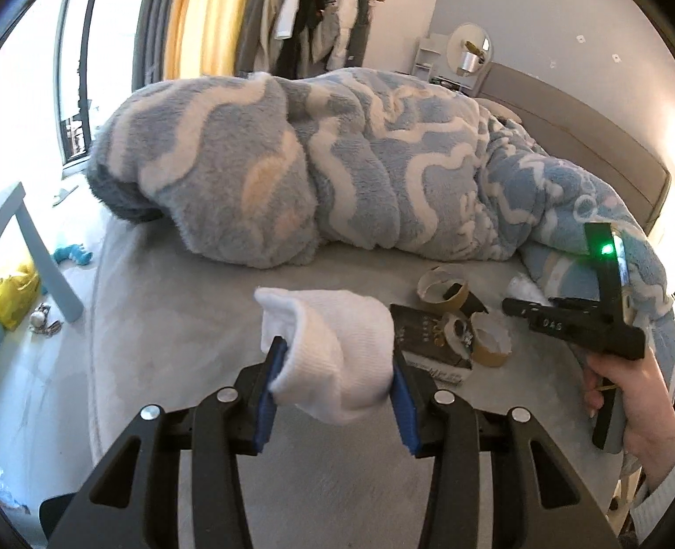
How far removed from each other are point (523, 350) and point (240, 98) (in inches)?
12.50

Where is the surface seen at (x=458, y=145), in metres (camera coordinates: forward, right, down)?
(0.263, 0.139, -0.149)

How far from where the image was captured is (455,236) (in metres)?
0.267

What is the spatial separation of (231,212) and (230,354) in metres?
0.089

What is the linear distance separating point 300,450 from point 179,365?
3.53 inches

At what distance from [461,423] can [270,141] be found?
173mm

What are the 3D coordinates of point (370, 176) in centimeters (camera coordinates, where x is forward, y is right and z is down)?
(21.3, 2.7, -8.1)

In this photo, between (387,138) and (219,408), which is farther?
(387,138)

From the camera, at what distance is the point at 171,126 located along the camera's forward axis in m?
0.116

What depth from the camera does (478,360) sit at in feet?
0.641

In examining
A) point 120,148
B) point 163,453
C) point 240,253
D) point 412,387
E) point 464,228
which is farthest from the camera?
point 464,228

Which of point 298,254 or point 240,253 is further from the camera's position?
point 298,254

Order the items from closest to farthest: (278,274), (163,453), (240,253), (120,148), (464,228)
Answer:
(163,453) < (120,148) < (240,253) < (278,274) < (464,228)

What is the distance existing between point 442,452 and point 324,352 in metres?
0.048

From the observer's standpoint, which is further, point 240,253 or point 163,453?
point 240,253

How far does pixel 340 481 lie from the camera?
0.113 meters

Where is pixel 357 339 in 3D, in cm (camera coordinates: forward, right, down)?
(9.7, 0.8, 2.4)

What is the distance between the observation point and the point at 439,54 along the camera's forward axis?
163.3 centimetres

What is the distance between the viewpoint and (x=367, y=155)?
215 mm

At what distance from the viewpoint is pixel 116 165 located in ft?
0.374

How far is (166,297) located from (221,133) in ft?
0.413

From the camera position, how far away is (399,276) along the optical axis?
0.853 feet

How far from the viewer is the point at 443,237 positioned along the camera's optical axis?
0.260 m
